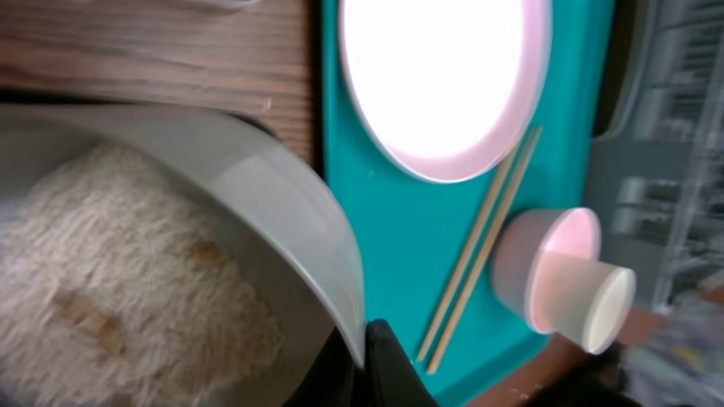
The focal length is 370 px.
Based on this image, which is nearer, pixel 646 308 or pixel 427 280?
pixel 427 280

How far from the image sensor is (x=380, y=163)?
240mm

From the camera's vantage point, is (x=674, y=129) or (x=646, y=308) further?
(x=646, y=308)

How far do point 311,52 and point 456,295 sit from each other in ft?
0.746

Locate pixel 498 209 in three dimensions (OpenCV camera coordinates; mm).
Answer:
(118, 4, 320)

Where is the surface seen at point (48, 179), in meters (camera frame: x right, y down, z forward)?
(-0.092, -0.007, 0.106)

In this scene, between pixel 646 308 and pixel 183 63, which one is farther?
pixel 646 308

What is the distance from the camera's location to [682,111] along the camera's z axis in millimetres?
327

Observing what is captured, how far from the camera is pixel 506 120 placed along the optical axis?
0.281m

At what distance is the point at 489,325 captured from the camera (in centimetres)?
36.0

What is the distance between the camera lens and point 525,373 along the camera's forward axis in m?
0.425

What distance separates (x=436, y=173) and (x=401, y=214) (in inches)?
1.47

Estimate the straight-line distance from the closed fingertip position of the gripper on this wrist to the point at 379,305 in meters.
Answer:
0.179

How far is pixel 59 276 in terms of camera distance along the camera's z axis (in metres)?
0.111

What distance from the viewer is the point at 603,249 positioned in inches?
15.06

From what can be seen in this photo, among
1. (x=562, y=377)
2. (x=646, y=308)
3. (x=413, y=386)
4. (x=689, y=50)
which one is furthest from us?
(x=562, y=377)

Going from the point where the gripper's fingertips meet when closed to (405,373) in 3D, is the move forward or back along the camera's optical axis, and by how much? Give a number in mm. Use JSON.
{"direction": "back", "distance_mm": 31}

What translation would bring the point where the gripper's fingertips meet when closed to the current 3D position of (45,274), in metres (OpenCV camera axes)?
(-0.095, -0.013, 0.014)

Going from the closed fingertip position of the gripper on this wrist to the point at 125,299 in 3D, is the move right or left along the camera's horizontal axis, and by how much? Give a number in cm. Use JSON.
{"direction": "left", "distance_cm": 7.6}

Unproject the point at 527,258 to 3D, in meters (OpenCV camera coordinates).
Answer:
(0.135, 0.044, 0.302)

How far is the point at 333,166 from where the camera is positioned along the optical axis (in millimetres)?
213

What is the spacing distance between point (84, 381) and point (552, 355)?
488 millimetres

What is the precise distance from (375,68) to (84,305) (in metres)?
0.177

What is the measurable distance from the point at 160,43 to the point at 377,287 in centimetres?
19.4

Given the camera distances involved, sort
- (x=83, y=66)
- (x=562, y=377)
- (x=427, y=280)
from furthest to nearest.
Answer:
(x=562, y=377) → (x=427, y=280) → (x=83, y=66)

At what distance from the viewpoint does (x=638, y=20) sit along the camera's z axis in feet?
1.141
